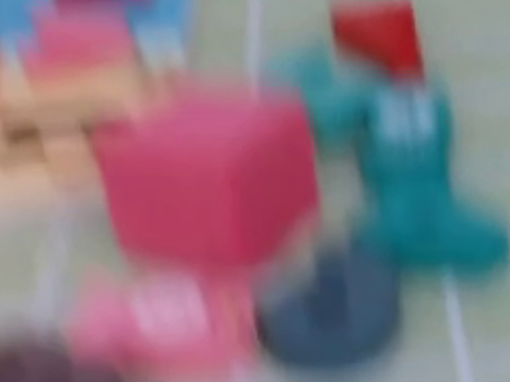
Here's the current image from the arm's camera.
To grasp the pink cube located at (207, 176), what opening width is needed? Report lengths in centimetres.
about 5.2 cm
What's the range from the camera to the pink cube located at (207, 176)? Report lengths in centimetres.
about 29.4 cm
